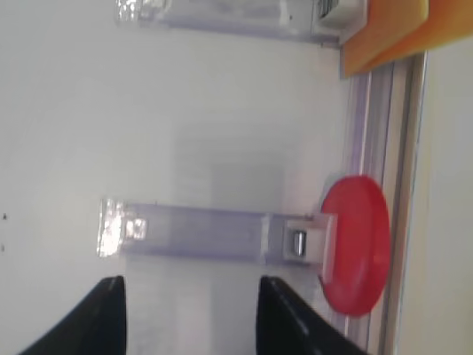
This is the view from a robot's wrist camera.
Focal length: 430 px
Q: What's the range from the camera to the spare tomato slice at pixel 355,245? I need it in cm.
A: 23.9cm
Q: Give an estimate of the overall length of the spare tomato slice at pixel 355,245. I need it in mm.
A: 79mm
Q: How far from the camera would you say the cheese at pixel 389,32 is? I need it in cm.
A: 23.6cm
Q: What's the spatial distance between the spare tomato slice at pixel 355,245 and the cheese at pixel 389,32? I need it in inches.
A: 4.6in
